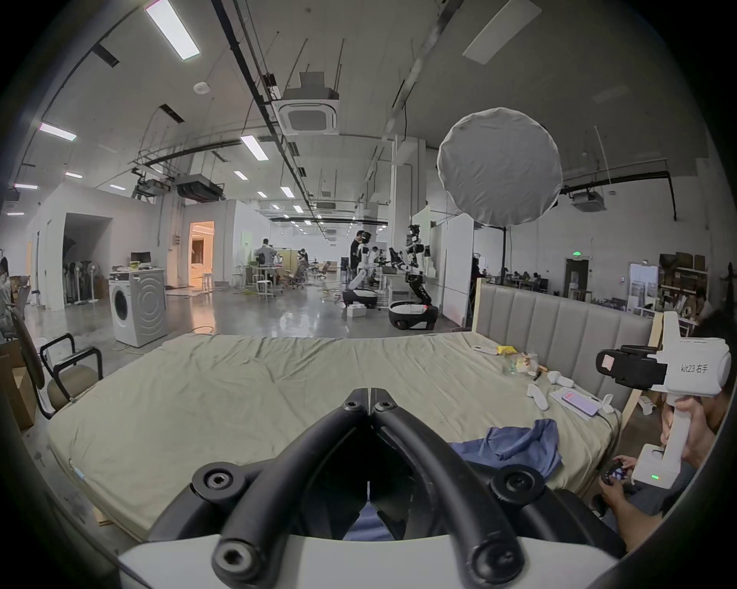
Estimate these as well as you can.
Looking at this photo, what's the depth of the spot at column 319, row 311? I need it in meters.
4.144

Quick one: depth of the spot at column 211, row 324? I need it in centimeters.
281.8

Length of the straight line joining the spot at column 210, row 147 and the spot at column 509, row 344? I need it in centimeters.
654.6

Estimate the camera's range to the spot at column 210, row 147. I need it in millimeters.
3545

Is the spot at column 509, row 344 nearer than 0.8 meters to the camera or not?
No.

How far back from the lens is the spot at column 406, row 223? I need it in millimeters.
6213

